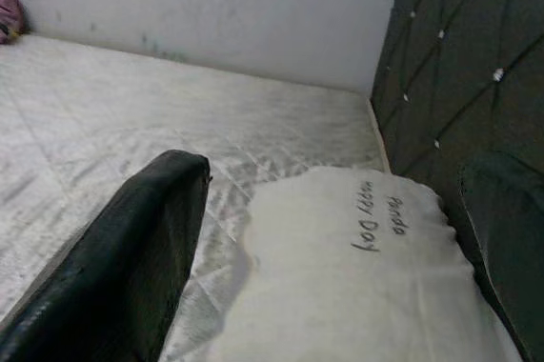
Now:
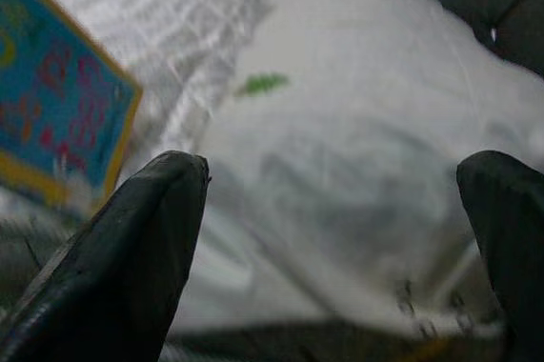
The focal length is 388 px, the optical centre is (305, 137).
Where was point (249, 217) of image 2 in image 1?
out of view
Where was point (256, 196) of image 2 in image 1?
out of view
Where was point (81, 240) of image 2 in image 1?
on the gripper
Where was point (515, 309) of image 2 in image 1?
on the gripper
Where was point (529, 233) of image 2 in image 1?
on the gripper
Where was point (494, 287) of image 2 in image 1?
on the gripper
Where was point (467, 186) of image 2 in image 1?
on the gripper
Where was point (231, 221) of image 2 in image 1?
out of view
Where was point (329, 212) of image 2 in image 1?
out of view
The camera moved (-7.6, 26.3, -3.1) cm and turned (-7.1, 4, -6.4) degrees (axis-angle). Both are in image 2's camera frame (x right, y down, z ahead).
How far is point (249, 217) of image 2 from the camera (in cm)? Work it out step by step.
Match in image 1: out of view, so can't triangulate
Depth by eye ≈ 28.3 cm
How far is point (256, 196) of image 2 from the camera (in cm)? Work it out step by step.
Match in image 1: out of view, so can't triangulate
Depth by eye ≈ 28.1 cm
